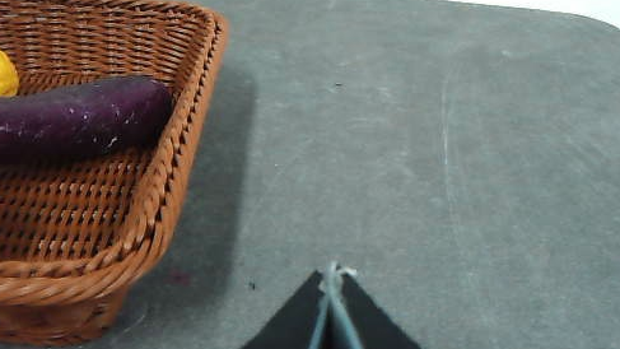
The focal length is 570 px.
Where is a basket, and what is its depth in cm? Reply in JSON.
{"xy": [84, 228], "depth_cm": 29.2}
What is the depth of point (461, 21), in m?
0.688
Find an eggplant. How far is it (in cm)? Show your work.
Location: (112, 113)
Edges: (39, 92), (50, 160)
Span in the image = √((50 - 39)² + (160 - 92)²) = 69 px
Actual span ≈ 3.6 cm
Distance = focal length · actual span / span in the image = 570 · 3.6 / 69 = 29.7 cm
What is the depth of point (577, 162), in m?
0.435
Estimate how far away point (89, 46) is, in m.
0.417
